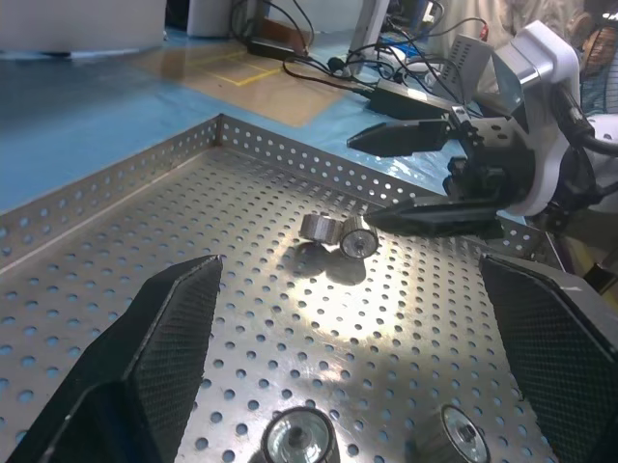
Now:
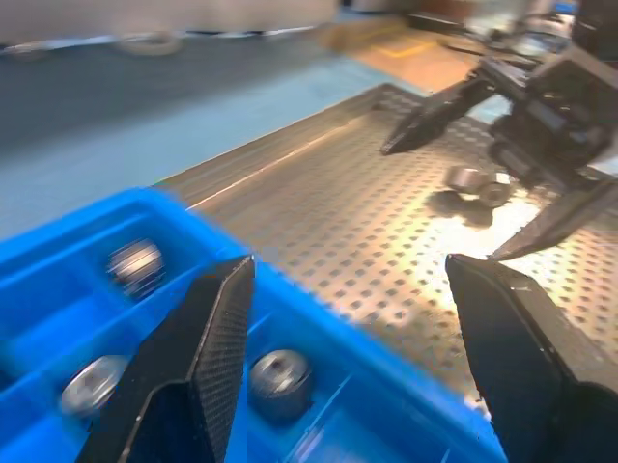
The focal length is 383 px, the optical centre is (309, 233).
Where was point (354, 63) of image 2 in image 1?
[189, 91]
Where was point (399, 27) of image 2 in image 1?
[238, 53]
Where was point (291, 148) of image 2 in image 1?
[96, 207]
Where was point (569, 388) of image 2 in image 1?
on the gripper
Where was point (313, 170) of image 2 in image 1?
[129, 236]
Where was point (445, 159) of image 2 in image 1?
[302, 200]
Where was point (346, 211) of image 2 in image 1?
hidden
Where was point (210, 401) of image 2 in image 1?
on the gripper
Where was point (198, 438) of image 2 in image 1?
on the gripper
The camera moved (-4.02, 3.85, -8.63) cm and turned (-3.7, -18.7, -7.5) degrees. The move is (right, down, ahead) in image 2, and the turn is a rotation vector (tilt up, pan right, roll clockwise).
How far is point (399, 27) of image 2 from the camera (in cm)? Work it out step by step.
Match in image 1: (238, 53)
Lens distortion: small
Without the rotation = (238, 53) rotated by (3.7, 18.7, 7.5) degrees = (390, 21)
Disparity in x = 390 - 399 = -9 px, too small to triangulate
Estimated depth: about 91.2 cm
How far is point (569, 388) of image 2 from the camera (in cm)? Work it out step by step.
Match in image 1: it moves with the camera, so can't triangulate
Estimated depth: about 6.0 cm
